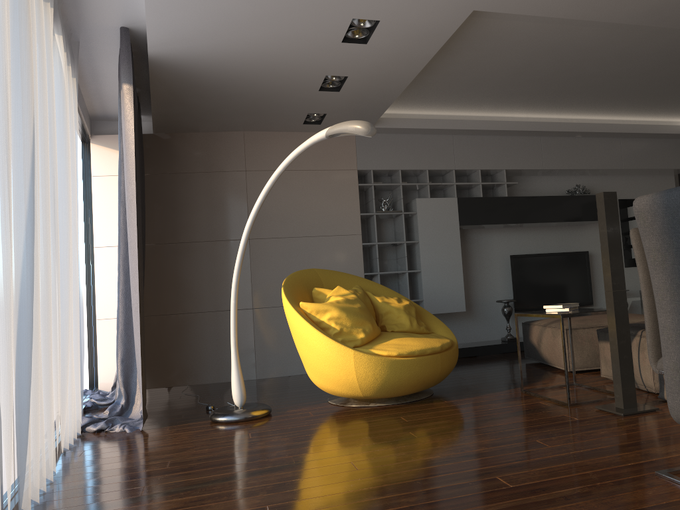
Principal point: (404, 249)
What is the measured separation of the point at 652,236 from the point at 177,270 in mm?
5186

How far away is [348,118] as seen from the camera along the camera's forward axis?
5763 mm

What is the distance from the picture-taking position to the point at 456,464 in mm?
2564

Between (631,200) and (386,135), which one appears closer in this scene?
(386,135)

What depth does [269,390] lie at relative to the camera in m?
5.04

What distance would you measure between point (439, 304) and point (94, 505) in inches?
173

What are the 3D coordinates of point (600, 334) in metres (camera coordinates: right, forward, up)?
(1.47, 4.37, -0.64)

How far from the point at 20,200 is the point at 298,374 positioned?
3919mm

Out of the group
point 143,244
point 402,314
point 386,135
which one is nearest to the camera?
point 402,314

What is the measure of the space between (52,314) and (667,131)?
692 centimetres

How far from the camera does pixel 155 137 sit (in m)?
5.81

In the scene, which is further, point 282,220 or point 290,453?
point 282,220

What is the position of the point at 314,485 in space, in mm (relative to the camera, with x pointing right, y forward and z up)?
(-373, 2417, -976)

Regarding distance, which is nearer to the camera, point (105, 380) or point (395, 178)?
point (105, 380)

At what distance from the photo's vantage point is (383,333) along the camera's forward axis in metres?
4.34

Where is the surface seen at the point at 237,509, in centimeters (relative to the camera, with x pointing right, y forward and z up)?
(-63, 219, -98)

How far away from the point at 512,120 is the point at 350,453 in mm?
4885

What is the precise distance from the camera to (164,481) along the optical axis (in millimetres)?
2607

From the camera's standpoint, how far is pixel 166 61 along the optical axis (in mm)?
4124

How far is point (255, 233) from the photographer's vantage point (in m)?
5.88

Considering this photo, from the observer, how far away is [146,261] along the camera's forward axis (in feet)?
18.7

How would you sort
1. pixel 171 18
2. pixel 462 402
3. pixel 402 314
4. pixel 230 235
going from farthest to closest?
pixel 230 235, pixel 402 314, pixel 462 402, pixel 171 18

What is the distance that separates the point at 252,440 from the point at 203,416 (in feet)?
3.24
